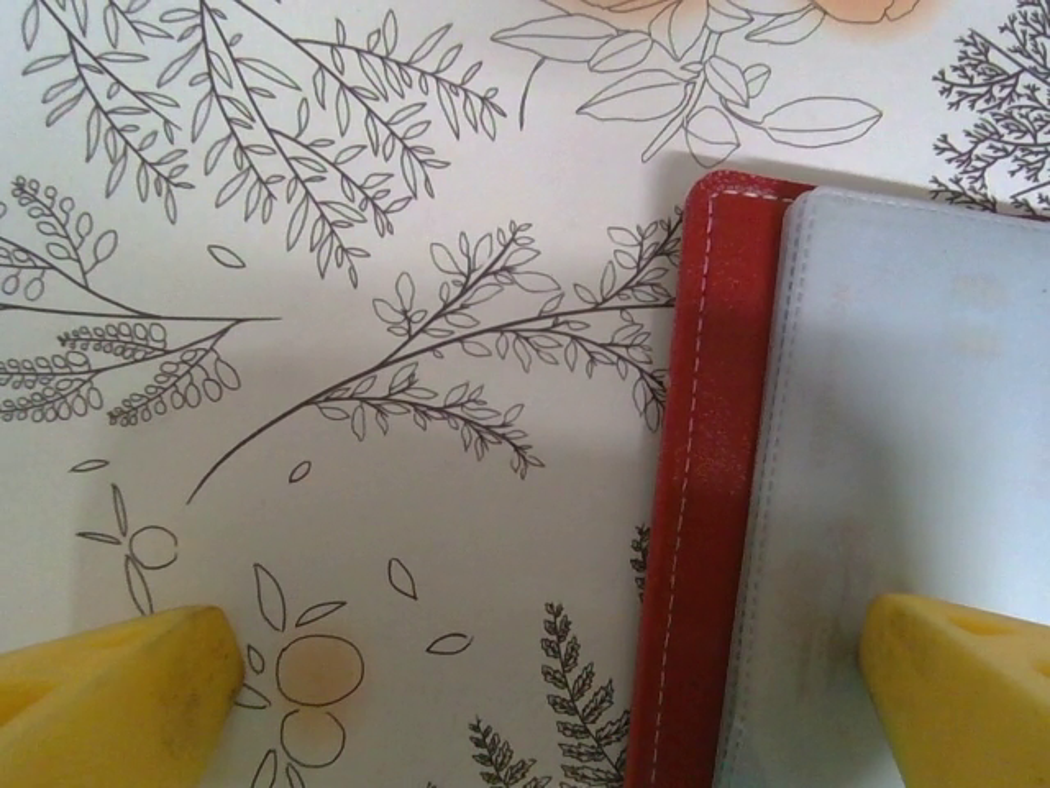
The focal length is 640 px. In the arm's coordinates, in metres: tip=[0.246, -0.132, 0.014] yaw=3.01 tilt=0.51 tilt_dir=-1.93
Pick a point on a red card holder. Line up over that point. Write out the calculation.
Red card holder: pixel (734, 209)
Spot straight below the gripper: (539, 619)
Offset right in the image ≈ 0.029 m
Offset up in the image ≈ 0.061 m
Image right, in the arm's axes = (cos(yaw), sin(yaw)) = (cos(3.01), sin(3.01)) = (-0.991, 0.131)
Image up, in the arm's axes = (-sin(yaw), cos(yaw)) = (-0.131, -0.991)
Move = offset right × image right + offset up × image up = 0.029 × (-0.991, 0.131) + 0.061 × (-0.131, -0.991) = (-0.037, -0.057) m
New position = tip + move = (0.246, -0.132) + (-0.037, -0.057) = (0.209, -0.189) m
Length of the move = √((-0.037)² + (-0.057)²) = 0.068 m
Lined up already (within 0.02 m)? 0.068 ≥ 0.02, so no
